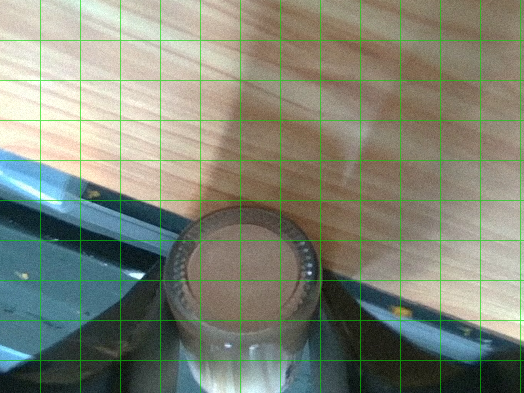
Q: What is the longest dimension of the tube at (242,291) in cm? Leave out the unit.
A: 5.3
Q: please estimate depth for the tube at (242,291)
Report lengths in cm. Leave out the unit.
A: 11.4
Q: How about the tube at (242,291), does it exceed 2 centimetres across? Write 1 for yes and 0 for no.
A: 1
